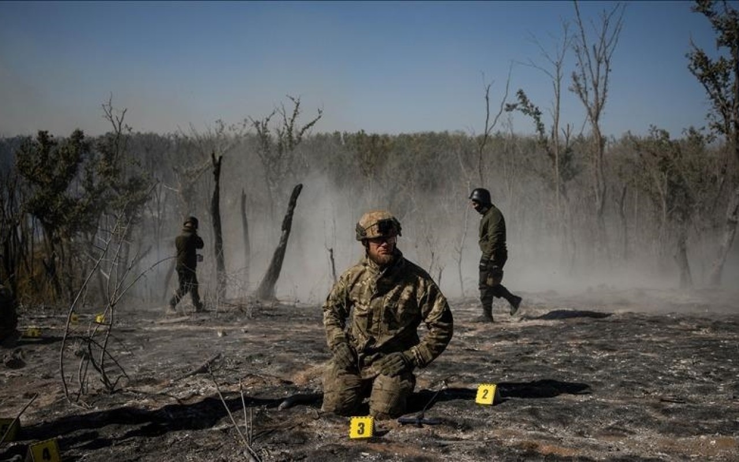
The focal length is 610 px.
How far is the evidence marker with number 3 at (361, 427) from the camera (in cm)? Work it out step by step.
Opposite edges: (349, 427), (374, 427)
Physical size across the view ≈ 17.8 cm
Size in the image = 374 - 349 = 25 px
Distance = focal length · physical size / size in the image = 610 · 17.8 / 25 = 434.3 cm
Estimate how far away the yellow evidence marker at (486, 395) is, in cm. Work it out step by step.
Opposite edges: (475, 396), (499, 396)
Physical size across the view ≈ 19.7 cm
Size in the image = 499 - 475 = 24 px
Distance = focal length · physical size / size in the image = 610 · 19.7 / 24 = 500.7 cm
